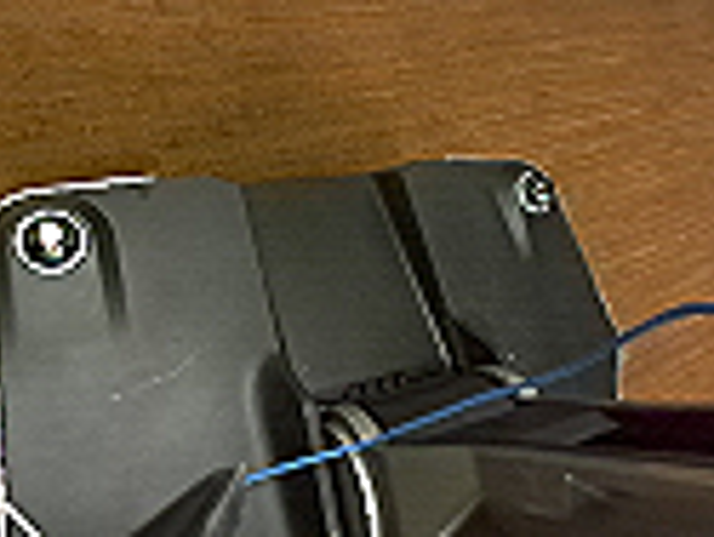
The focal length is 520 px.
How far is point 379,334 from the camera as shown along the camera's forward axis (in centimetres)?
53.7

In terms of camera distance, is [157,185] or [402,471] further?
[157,185]

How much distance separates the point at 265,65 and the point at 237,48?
5.9cm

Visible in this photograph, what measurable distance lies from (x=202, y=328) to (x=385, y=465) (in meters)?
0.193

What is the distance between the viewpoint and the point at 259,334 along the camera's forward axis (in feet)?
1.487

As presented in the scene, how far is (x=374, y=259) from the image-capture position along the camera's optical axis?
22.65 inches

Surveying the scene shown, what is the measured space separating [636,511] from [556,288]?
43.9 centimetres

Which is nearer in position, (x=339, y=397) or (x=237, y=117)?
(x=339, y=397)

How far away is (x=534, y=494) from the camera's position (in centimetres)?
25.9

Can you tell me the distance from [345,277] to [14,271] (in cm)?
30.4

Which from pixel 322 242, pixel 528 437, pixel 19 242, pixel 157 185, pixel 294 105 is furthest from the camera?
pixel 294 105

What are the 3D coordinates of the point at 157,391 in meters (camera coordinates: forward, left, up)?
(0.410, 0.163, -0.100)

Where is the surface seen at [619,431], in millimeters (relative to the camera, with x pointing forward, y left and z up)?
(323, -157, -98)

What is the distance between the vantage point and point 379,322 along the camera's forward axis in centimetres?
54.3

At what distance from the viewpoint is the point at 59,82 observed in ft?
1.926

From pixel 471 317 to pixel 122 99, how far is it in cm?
47.9

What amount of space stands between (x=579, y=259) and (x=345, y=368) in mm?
348

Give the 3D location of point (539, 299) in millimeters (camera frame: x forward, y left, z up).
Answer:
(611, -208, -36)

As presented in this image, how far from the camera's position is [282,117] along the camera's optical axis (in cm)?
65.8

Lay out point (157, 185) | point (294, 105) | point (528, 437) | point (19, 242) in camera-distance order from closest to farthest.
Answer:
point (528, 437) < point (19, 242) < point (157, 185) < point (294, 105)

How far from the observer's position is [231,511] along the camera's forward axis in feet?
0.359

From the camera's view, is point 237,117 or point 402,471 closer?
point 402,471

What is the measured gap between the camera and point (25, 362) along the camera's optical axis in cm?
38.0
